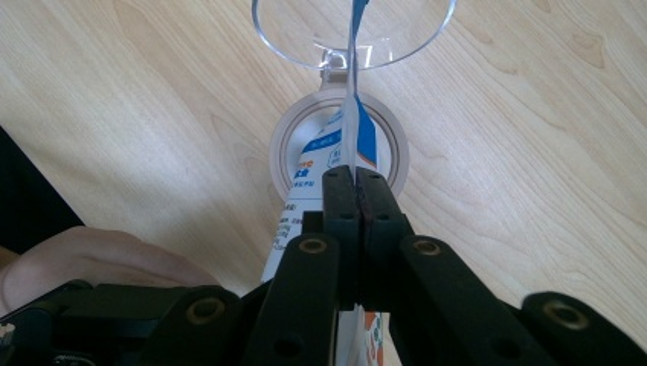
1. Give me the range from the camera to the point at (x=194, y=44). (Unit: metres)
Close to 0.277 meters.
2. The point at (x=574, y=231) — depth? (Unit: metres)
Close to 0.284 meters.
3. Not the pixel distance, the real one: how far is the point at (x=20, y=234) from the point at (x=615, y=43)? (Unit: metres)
That's roughly 0.537 meters.
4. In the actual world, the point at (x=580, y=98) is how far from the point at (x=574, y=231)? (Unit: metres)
~0.115 meters
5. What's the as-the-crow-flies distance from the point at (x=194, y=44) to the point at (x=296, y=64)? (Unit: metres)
I'd say 0.087 meters.
